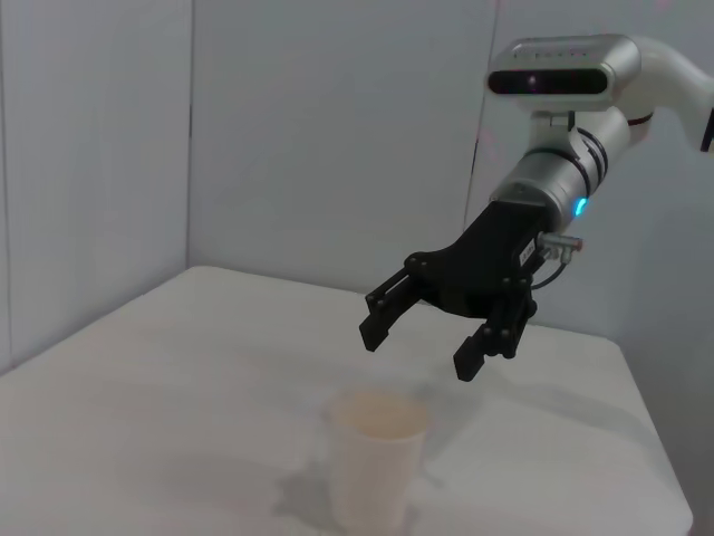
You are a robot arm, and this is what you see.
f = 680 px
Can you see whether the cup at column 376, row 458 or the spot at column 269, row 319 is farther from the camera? spot at column 269, row 319
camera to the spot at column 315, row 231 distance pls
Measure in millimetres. 940
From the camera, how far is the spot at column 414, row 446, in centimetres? 44.4
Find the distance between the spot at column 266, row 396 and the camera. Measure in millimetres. 633
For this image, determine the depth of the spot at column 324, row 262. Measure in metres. 0.953
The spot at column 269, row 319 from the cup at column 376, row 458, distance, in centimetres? 40.3
